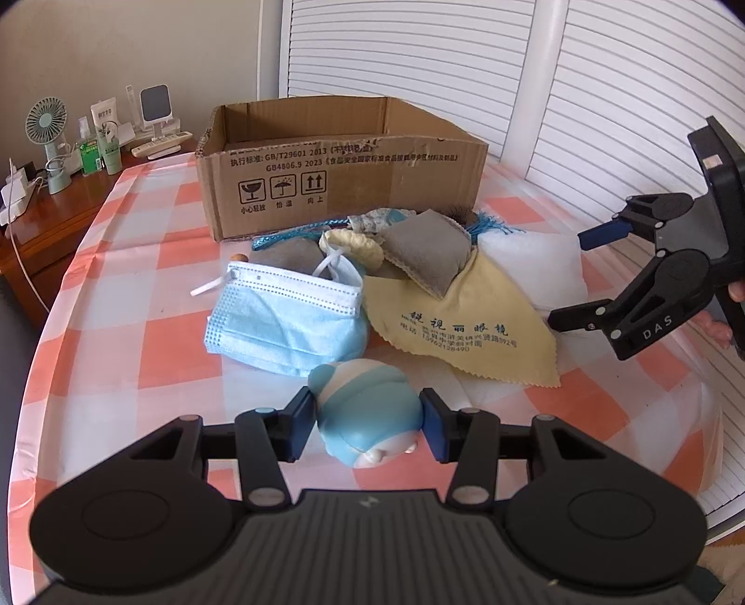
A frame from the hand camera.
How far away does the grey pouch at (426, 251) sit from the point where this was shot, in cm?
24.2
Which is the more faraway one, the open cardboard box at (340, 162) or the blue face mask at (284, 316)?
open cardboard box
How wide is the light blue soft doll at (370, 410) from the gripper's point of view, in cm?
3.9
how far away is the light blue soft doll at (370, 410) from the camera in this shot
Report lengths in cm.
11.7
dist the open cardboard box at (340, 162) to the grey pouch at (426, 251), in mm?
94
